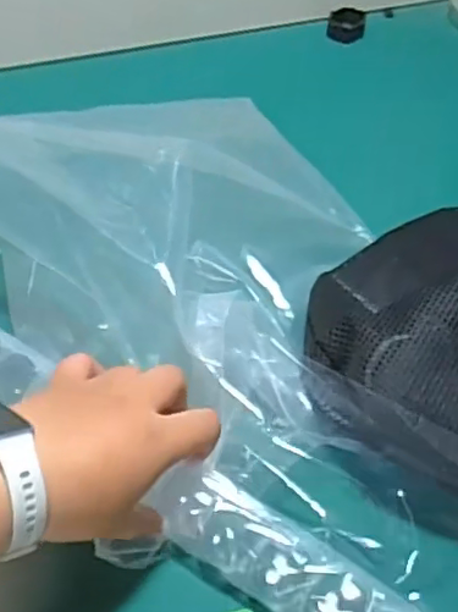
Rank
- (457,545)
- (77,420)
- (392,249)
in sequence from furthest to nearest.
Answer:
1. (392,249)
2. (457,545)
3. (77,420)

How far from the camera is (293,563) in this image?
370 millimetres

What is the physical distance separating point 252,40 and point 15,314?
0.423 meters

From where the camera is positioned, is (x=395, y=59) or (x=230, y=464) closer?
(x=230, y=464)

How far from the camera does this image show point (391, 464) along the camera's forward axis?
0.394m

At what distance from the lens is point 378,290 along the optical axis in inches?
18.81

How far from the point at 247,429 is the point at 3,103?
17.87 inches

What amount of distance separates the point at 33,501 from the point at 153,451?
0.070m

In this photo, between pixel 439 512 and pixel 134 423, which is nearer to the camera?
pixel 134 423

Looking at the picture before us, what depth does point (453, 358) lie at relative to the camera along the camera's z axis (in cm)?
41.6

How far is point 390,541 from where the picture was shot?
0.383m

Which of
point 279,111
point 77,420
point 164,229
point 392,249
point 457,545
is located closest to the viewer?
point 77,420

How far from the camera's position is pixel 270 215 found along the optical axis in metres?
0.608

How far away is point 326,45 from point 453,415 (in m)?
0.496

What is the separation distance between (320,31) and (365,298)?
0.406 meters

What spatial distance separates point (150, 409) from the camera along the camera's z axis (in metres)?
0.359

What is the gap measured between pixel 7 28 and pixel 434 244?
60.0 centimetres

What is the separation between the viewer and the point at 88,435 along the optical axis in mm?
336

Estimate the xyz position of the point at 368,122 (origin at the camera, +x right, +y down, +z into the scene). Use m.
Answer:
(0.143, -0.185, 0.755)

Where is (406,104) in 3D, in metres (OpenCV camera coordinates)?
(0.181, -0.202, 0.751)

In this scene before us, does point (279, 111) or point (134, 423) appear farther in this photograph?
point (279, 111)

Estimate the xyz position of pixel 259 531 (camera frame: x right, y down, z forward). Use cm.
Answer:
(1.7, 12.5, 37.8)

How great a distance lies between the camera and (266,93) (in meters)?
0.765
